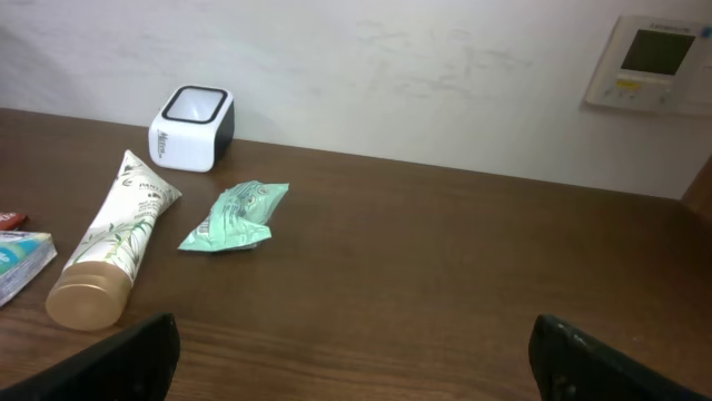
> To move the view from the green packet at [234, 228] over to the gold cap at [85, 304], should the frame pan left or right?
left
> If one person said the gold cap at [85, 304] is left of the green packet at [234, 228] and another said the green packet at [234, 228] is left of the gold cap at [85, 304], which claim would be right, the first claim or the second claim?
the first claim
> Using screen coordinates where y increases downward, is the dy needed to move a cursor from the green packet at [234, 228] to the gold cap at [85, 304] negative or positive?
positive
